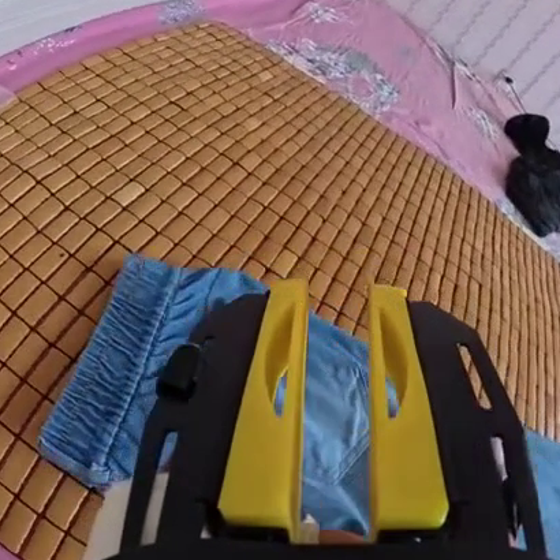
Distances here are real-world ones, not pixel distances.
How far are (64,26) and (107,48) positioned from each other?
94 millimetres

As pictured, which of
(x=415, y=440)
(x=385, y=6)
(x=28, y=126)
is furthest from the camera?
(x=385, y=6)

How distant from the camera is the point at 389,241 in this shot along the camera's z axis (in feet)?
1.870

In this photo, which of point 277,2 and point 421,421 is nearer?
point 421,421

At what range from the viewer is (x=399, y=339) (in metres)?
0.094

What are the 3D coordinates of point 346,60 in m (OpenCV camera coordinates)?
(0.160, -0.590, 0.928)

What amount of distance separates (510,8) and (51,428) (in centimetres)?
195.4

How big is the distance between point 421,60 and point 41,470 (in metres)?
1.471

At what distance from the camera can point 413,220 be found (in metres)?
0.623

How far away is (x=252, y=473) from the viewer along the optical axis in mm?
68

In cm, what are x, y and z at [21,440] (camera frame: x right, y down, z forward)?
(-22.3, 13.1, 27.3)

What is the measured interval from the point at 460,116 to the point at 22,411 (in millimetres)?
1209

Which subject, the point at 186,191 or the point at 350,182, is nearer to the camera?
the point at 186,191

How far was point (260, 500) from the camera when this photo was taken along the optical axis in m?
0.063

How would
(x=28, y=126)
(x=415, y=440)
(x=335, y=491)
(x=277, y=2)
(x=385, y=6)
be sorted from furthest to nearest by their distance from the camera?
1. (x=385, y=6)
2. (x=277, y=2)
3. (x=28, y=126)
4. (x=335, y=491)
5. (x=415, y=440)

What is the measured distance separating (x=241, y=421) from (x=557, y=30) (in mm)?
1933

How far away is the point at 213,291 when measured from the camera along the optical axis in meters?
0.398

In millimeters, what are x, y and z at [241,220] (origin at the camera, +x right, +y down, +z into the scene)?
(-51, -76, 495)

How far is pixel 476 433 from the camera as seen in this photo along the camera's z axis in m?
0.069

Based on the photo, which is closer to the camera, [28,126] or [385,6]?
[28,126]

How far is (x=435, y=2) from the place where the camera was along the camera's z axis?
1.352 m

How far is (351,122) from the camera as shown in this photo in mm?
736

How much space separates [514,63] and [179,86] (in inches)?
61.40
